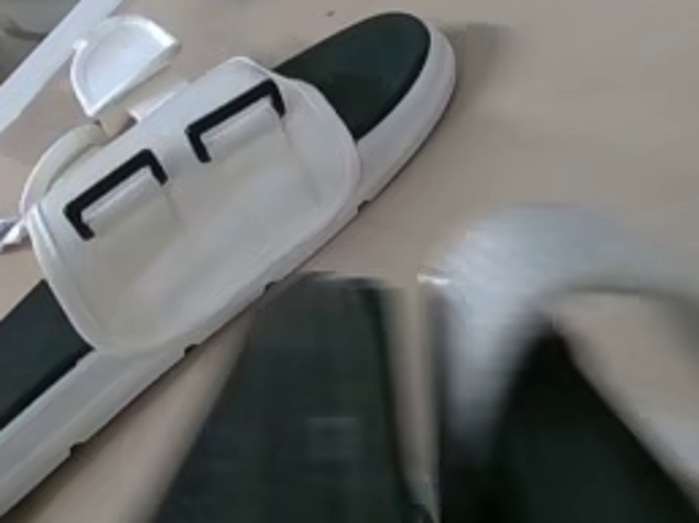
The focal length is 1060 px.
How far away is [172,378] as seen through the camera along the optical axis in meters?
0.37

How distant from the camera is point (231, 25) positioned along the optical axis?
0.64 metres

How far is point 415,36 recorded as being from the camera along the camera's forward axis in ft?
1.29

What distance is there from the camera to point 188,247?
0.36m

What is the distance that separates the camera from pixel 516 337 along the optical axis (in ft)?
0.24

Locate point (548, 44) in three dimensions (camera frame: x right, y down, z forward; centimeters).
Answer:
(7.0, -7.7, 37.6)

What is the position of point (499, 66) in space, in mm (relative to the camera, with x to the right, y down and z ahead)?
(54, -71, 387)

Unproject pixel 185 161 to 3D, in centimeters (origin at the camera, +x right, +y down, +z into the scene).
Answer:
(-5.5, -3.3, 34.8)

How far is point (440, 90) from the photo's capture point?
38.0 centimetres

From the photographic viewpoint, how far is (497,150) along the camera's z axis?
35.1 centimetres

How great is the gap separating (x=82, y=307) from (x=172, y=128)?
0.07 m

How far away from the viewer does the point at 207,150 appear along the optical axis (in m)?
0.35

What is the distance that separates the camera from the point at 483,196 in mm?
339
